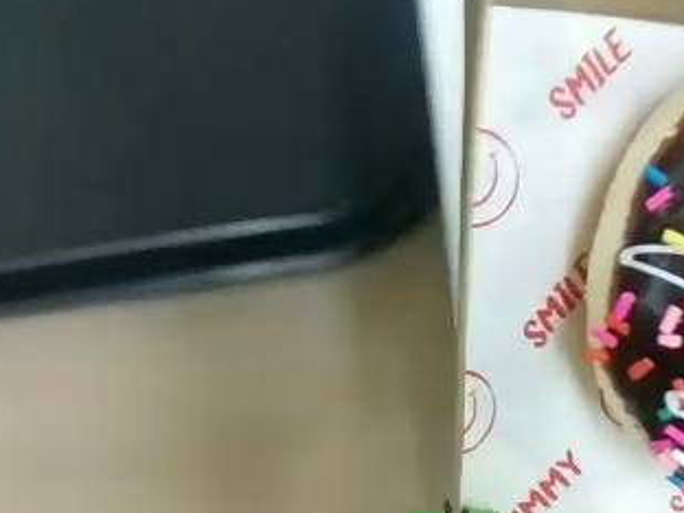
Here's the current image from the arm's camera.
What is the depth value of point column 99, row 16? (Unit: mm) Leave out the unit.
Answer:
239
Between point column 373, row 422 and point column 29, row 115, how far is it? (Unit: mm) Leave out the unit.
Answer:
144
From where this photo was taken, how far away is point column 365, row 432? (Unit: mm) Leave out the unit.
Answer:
238
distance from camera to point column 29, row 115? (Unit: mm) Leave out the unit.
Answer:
239
